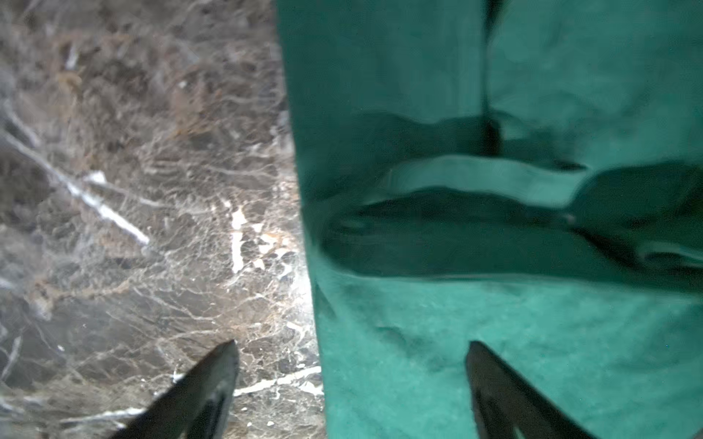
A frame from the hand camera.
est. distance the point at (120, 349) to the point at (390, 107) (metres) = 0.233
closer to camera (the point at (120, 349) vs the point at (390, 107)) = point at (390, 107)
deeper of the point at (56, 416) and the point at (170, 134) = point at (56, 416)
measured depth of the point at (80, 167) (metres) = 0.136
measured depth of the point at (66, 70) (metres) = 0.122
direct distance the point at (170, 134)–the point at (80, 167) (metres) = 0.056
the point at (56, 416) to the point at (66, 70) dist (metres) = 0.239
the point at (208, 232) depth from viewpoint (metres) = 0.148
